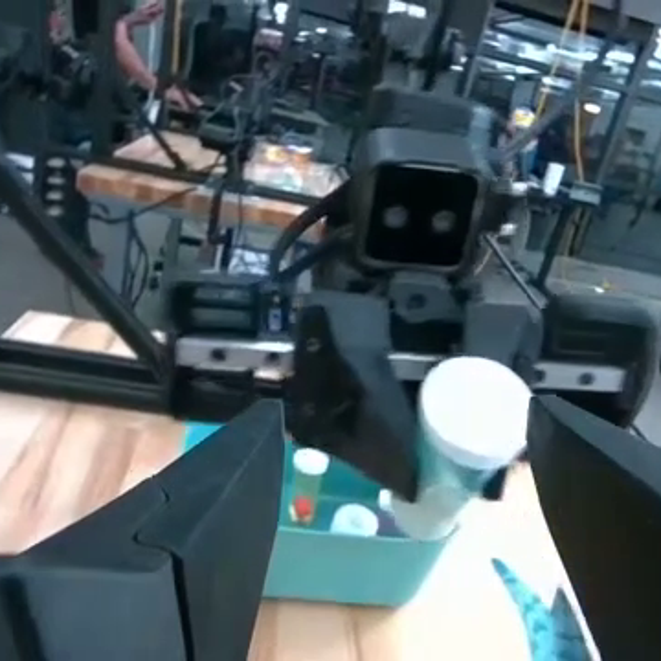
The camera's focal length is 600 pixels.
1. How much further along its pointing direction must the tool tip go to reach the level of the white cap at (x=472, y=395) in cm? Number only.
3.2
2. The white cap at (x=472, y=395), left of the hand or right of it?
right
